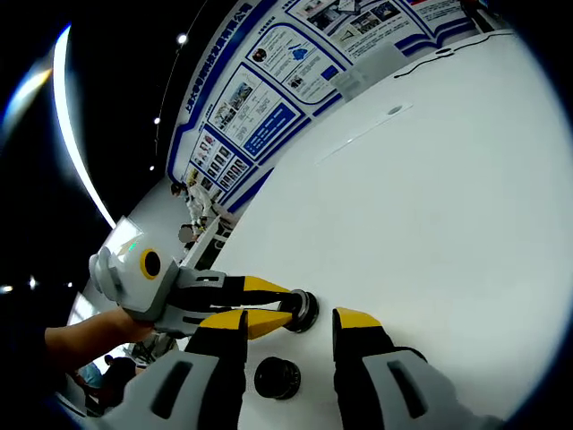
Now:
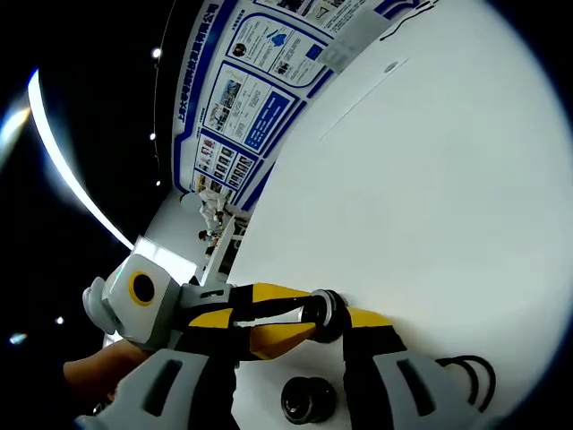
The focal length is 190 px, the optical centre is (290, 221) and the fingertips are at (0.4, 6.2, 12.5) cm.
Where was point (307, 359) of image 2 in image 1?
[281, 343]
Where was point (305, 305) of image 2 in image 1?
[284, 300]
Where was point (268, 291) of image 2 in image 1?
[256, 283]
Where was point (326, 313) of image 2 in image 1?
[300, 308]
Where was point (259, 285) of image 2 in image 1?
[249, 277]
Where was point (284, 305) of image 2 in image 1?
[267, 297]
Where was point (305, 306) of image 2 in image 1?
[284, 301]
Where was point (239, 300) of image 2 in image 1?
[232, 287]
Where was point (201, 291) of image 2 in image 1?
[198, 275]
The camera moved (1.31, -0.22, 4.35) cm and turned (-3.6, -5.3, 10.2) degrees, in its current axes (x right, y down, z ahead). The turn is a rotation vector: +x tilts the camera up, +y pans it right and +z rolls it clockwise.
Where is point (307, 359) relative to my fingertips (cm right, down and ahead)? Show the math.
Match in image 1: (281, 343)
Lens distortion: too large to triangulate
Depth by eye ≈ 13.3 cm
Right of the camera ≈ 1.5 cm
Down from the camera ≈ 12.0 cm
Offset = (right, down, depth) - fingertips = (1.5, 12.0, 13.3) - (0.4, 6.2, 12.5) = (1.1, 5.8, 0.8) cm
Would the fingertips close on that exact spot? no
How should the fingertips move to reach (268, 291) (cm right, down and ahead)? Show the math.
Match in image 1: (256, 283)
Lens distortion: small
With the camera's turn undone = (256, 283) rotated by (3.6, 5.3, -10.2) degrees = (284, 273)
Parallax in y = 273 - 291 = -18 px
Pixels from centre = 273 - 221 = 52 px
Depth = (focal length × move down - pixels from centre × move ahead) / parallax = (190 × (-0.22) - 52 × 4.35) / (-18) = (-41.8 - 226.2) / (-18) = -268 / (-18) = 14.9 cm
Right of the camera ≈ -1.8 cm
Down from the camera ≈ 5.8 cm
Offset = (right, down, depth) - fingertips = (-1.8, 5.8, 14.9) - (0.4, 6.2, 12.5) = (-2.2, -0.4, 2.4) cm
Would the fingertips close on that exact spot? no
